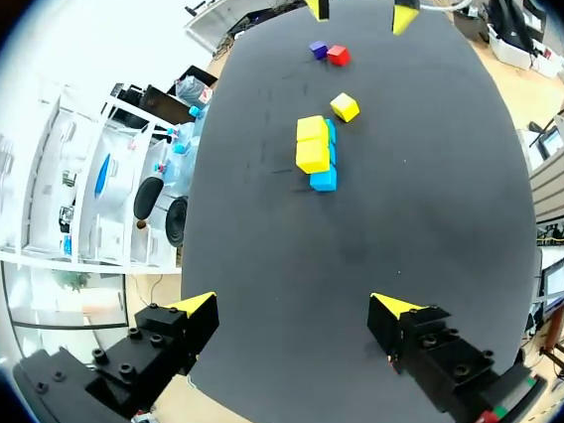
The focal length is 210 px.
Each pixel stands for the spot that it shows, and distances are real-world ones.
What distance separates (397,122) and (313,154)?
162mm

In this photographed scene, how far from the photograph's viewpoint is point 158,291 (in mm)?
1776

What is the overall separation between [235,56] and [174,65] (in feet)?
6.823

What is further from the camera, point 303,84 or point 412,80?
point 303,84

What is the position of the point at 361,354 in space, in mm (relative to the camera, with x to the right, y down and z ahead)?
(110, 201, 227)

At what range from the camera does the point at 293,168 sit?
0.340m

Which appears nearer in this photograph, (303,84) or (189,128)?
(303,84)

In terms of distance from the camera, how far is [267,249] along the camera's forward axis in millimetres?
336

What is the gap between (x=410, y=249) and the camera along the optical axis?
0.228 meters

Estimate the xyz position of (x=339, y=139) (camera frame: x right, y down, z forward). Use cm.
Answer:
(8.9, -11.4, 30.7)

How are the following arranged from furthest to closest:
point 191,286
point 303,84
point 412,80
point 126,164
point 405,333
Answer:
point 126,164 → point 191,286 → point 303,84 → point 412,80 → point 405,333

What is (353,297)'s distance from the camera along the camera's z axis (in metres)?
0.254

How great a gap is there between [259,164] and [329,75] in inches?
8.85

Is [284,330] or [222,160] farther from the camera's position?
[222,160]

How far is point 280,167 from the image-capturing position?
0.353m

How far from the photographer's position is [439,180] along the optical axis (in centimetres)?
22.1

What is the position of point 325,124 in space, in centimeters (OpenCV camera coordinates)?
(5.3, -10.9, 24.2)

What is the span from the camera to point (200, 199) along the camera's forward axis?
448 millimetres

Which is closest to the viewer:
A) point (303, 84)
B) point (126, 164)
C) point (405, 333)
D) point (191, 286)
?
point (405, 333)

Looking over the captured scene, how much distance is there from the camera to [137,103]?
1345mm

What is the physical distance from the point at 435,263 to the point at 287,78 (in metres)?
0.441

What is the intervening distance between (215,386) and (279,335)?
258 mm

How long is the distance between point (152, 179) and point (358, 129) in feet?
3.748
